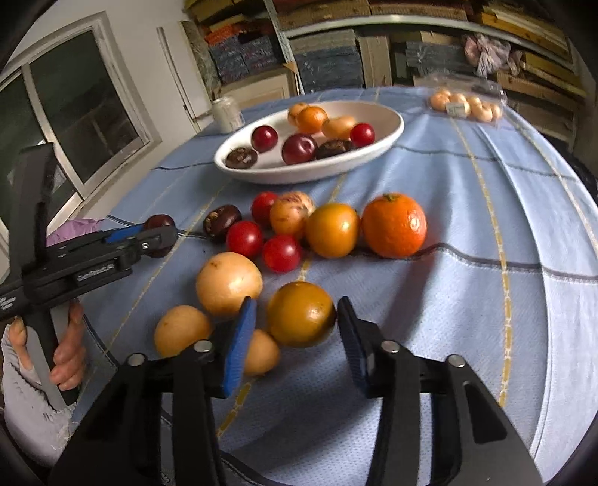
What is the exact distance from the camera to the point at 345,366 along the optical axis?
111 millimetres

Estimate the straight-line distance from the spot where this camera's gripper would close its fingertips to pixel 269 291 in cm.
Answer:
3.7

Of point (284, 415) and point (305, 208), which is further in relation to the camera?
point (305, 208)

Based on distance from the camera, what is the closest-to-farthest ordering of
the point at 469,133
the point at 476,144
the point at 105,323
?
the point at 105,323 → the point at 476,144 → the point at 469,133

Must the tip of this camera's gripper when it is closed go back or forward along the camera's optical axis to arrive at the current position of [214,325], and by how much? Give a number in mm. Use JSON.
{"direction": "forward", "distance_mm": 22}

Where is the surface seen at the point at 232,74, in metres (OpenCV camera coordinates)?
(-0.462, -1.250, 1.289)

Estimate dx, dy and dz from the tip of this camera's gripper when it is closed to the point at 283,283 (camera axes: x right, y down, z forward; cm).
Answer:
(-1.0, -1.0, 3.3)

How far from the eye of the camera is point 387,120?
10.26 inches

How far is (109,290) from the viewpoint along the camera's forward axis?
0.219m

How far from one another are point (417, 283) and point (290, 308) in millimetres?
82

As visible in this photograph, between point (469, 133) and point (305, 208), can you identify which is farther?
point (469, 133)

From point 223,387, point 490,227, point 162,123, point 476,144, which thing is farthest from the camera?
point 162,123

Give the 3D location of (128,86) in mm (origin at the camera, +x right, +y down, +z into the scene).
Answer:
(-1016, -970, 856)

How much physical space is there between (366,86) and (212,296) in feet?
4.620

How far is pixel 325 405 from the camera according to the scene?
9.9 centimetres

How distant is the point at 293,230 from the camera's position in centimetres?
16.5

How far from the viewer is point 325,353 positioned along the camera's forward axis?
0.120 meters

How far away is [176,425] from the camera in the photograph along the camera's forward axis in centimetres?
3.9

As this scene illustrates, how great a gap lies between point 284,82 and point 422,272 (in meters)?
1.399

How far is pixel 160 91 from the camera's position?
1.022 metres

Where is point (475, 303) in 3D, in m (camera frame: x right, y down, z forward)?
(0.113, 0.036, 0.108)

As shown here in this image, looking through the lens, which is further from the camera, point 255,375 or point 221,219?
point 221,219

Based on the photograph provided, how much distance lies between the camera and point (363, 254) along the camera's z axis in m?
0.160

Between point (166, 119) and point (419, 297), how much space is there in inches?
63.16

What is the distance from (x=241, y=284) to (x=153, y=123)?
149.5 cm

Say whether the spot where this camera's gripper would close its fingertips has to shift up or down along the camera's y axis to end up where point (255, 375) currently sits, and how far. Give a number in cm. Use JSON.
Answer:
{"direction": "down", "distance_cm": 3.5}

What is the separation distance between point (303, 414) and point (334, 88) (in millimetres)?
1486
